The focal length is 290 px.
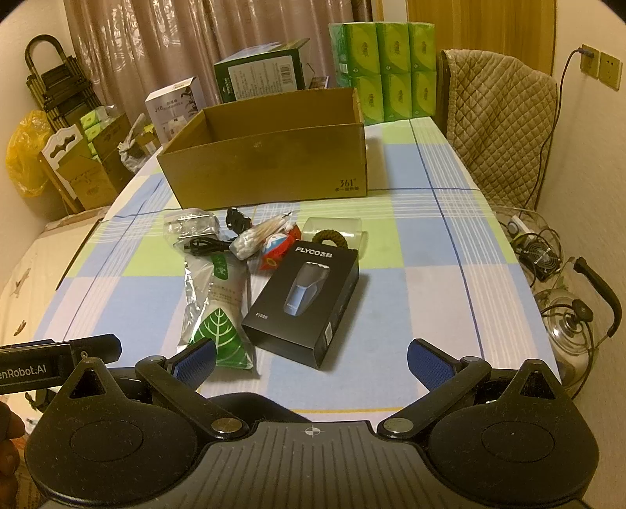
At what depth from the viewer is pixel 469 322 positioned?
0.286 meters

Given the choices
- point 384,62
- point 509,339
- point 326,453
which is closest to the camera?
point 326,453

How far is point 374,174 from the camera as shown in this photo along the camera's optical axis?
1.627 ft

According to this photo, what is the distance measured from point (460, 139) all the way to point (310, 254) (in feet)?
2.230

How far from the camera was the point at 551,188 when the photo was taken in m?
0.710

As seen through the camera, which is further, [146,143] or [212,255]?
[146,143]

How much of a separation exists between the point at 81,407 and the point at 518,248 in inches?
37.25

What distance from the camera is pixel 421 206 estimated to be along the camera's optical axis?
1.387 feet

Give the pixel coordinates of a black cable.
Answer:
(207,246)

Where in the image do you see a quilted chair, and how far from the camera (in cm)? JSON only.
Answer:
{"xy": [505, 118], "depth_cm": 64.1}

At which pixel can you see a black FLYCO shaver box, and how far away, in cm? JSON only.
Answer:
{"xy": [305, 302], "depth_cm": 28.3}

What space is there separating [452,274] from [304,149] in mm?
262

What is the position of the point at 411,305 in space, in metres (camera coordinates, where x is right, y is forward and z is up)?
(0.110, 0.313, -0.039)

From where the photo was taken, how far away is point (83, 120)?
1070 mm

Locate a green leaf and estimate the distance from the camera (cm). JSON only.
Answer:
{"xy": [217, 305], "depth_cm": 29.8}

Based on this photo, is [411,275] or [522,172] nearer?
[411,275]

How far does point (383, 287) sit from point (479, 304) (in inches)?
4.64

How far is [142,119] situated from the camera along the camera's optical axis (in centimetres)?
112.3

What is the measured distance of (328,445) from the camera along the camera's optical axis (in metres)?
0.051

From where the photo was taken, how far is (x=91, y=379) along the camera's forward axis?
0.065 m

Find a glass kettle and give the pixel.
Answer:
[571,333]

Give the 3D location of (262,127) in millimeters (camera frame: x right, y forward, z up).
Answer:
(-106, 568, 307)

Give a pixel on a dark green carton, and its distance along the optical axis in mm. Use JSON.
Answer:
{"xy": [262, 74], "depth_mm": 546}
